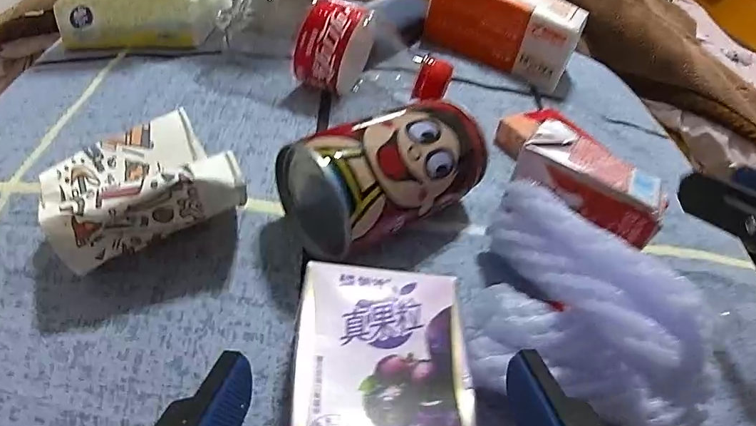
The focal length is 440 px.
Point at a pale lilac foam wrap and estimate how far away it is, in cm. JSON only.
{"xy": [598, 322], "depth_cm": 13.0}
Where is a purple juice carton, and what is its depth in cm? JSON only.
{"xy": [380, 387], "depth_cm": 11.2}
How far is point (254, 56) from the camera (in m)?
0.288
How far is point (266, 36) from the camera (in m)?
0.240
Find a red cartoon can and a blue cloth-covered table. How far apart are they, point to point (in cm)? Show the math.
Red cartoon can: at (384, 180), depth: about 15.8 cm
Blue cloth-covered table: at (28, 394), depth: about 11.4 cm
Gap in the image plane: about 15.0 cm
Depth gap = 15.8 - 11.4 = 4.4 cm
Straight-line distance = sqrt(gap in the image plane^2 + depth gap^2) = sqrt(15.0^2 + 4.4^2) = 15.6 cm
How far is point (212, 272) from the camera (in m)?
0.166
